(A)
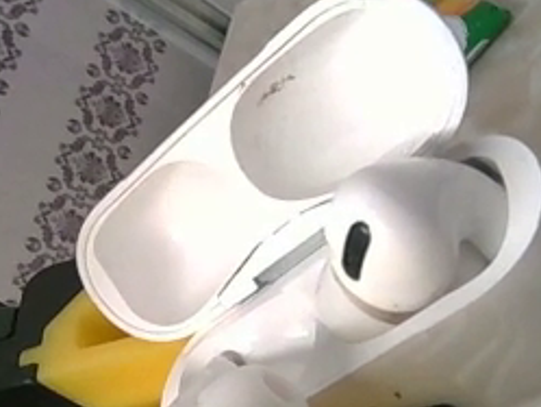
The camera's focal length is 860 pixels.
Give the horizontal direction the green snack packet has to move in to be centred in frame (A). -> left
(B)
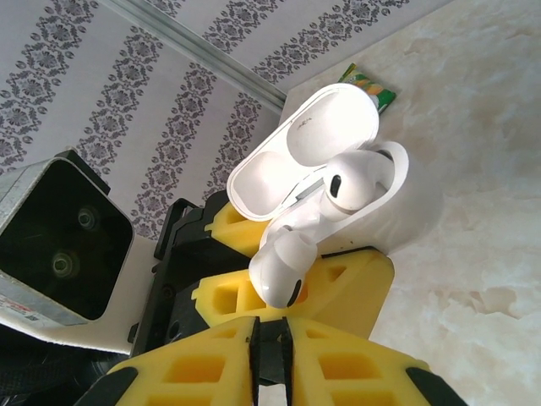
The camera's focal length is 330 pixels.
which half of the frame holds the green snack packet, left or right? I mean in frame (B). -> right
